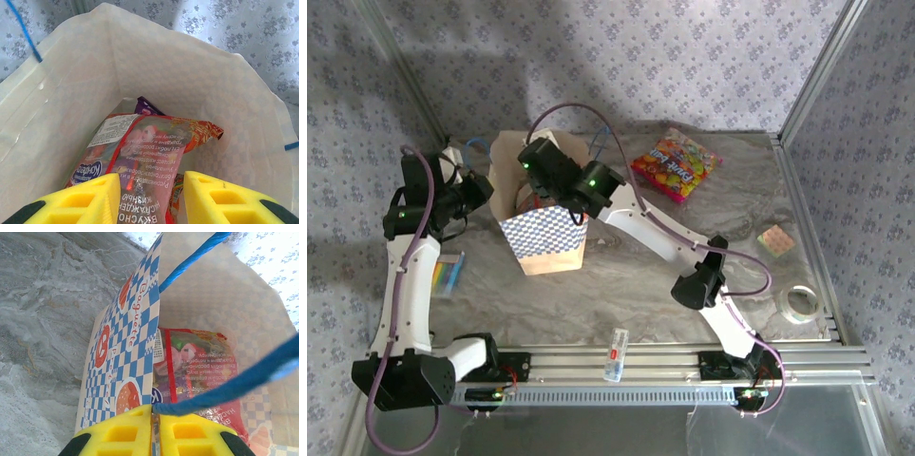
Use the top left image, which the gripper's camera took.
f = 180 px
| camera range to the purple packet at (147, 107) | 36.7 centimetres |
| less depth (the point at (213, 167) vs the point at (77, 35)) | The point at (77, 35) |
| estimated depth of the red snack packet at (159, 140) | 22.1 centimetres |
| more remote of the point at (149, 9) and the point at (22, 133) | The point at (149, 9) |
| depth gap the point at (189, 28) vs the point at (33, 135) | 29.3 centimetres |
